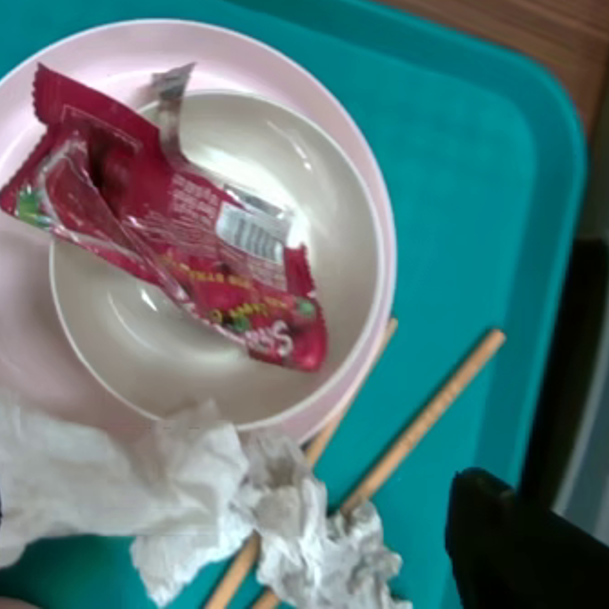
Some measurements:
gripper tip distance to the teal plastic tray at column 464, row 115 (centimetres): 24.7
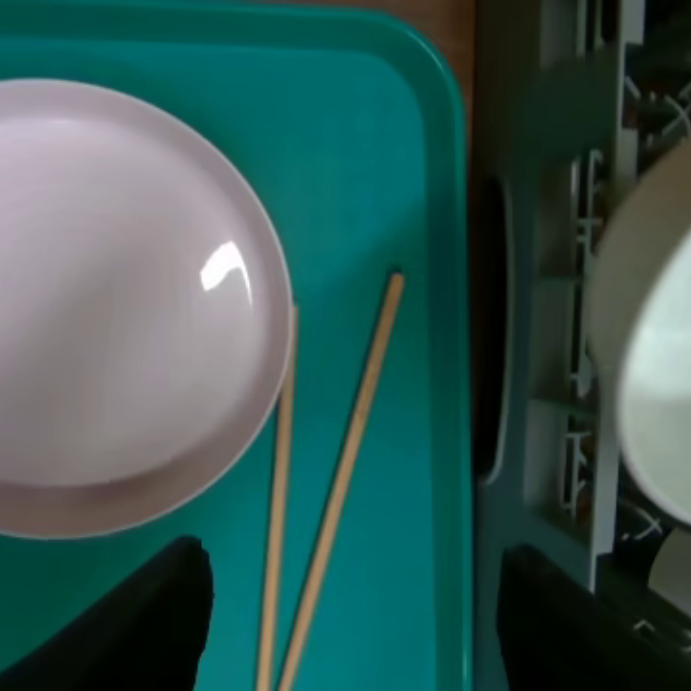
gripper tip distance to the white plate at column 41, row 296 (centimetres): 22.1
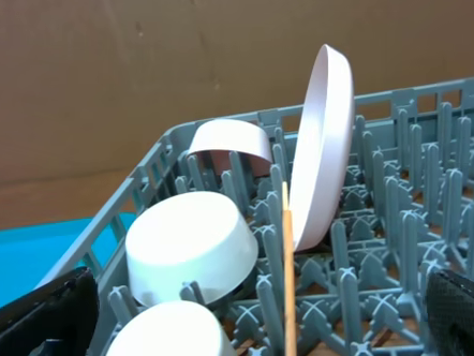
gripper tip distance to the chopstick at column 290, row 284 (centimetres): 17.5
